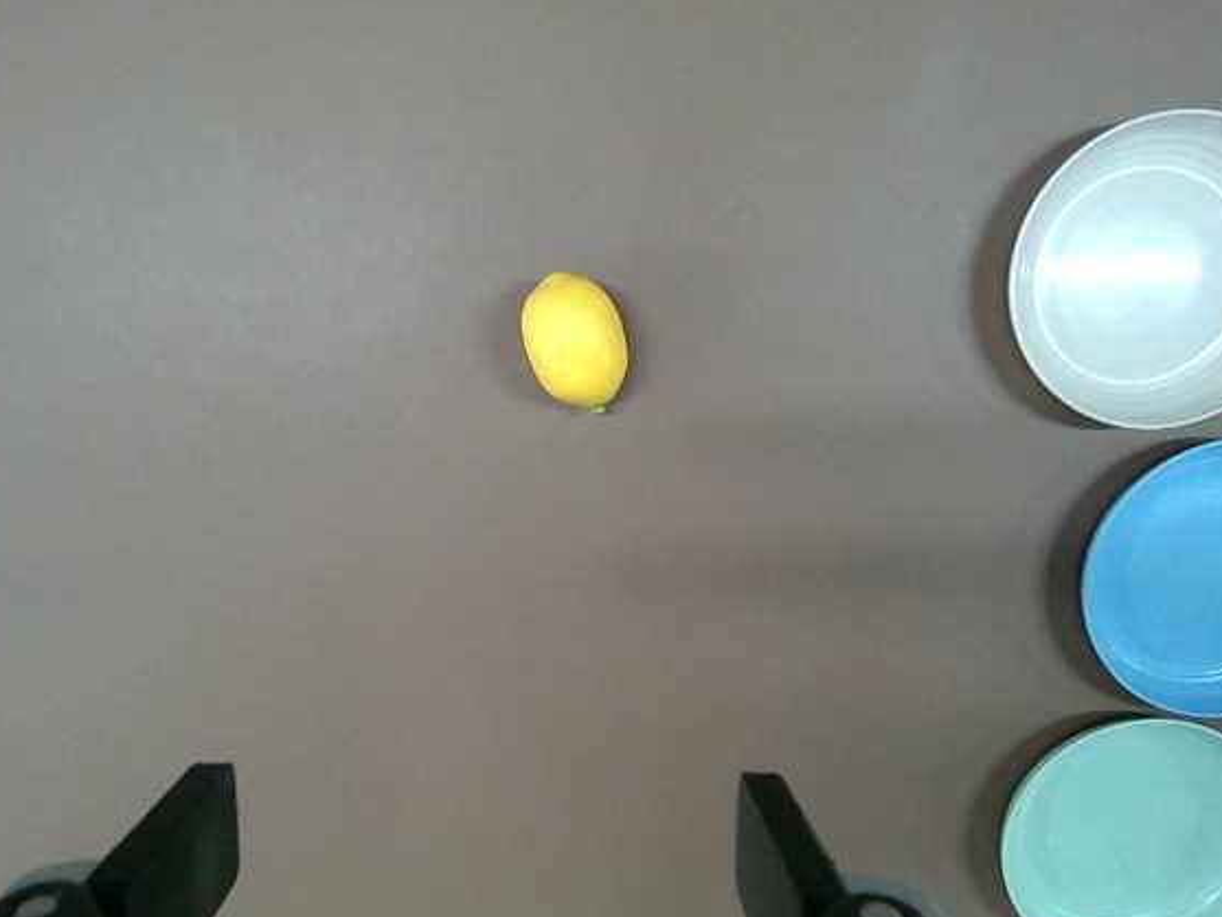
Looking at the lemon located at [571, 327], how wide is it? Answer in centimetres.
~6.3 centimetres.
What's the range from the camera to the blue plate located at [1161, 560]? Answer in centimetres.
~58.7 centimetres.
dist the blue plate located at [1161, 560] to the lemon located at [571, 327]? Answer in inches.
~17.6 inches.
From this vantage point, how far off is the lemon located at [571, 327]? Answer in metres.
~0.512 metres.
